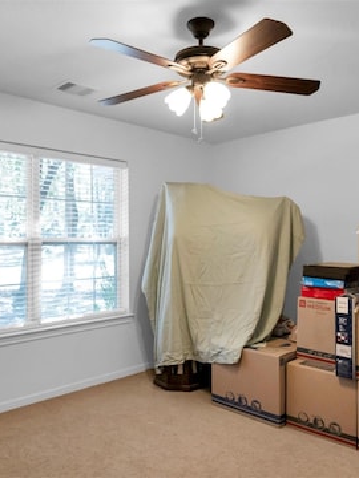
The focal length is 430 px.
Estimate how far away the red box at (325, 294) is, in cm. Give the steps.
Opposite edges: (300, 289), (344, 294)
Actual span ≈ 31.8 cm
Span in the image = √((344 - 300)² + (294 - 289)²) = 44 px
Distance = focal length · actual span / span in the image = 430 · 31.8 / 44 = 310.8 cm
